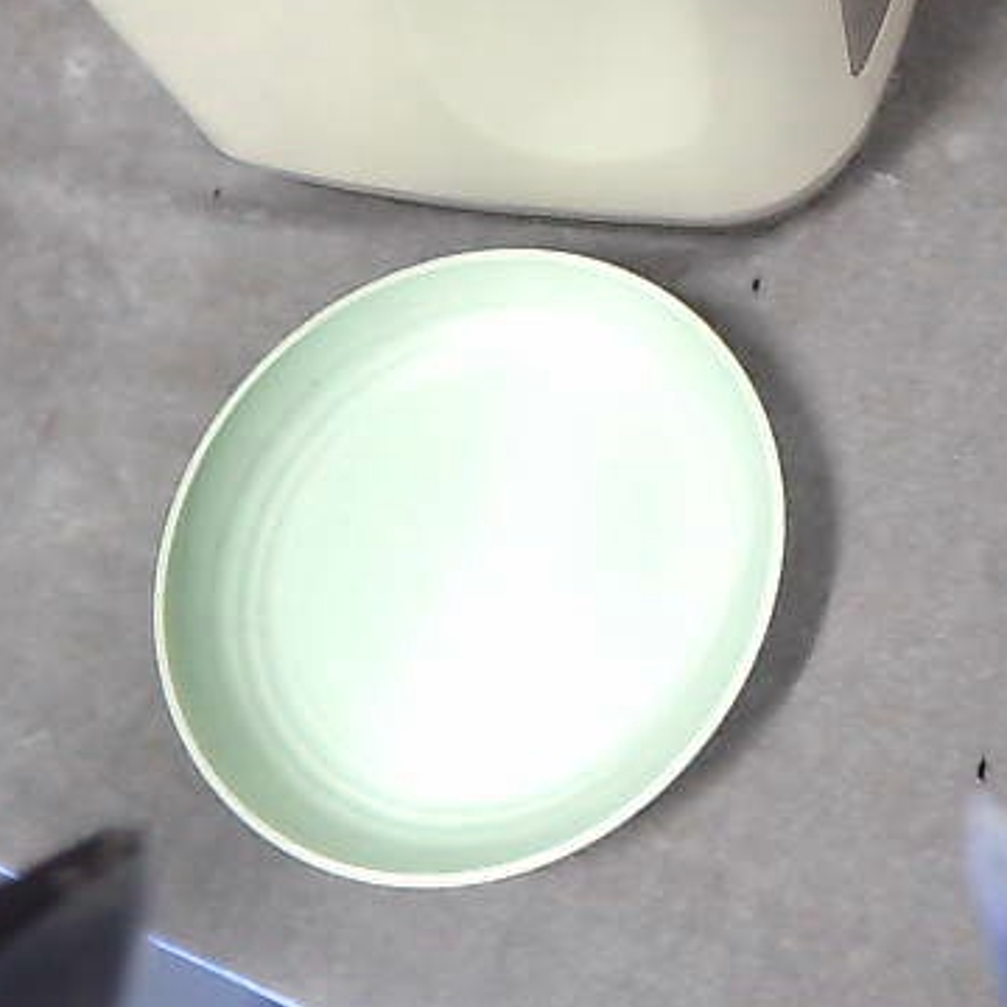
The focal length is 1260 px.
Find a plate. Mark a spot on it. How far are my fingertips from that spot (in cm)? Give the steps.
Where the fingertips would meet: pixel (572, 854), depth ~ 13.4 cm
Plate: pixel (468, 580), depth ~ 38.7 cm
Ahead = object depth - fingertip depth = 38.7 - 13.4 = 25.3 cm
Right of the fingertips ~ -3.2 cm
Down from the fingertips ~ -3.5 cm
Straight-line distance = sqrt(ahead**2 + right**2 + down**2) = sqrt(25.3**2 + (-3.2)**2 + (-3.5)**2) = 25.7 cm
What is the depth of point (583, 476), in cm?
38.7
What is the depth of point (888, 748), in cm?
34.1
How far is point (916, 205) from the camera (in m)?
0.389
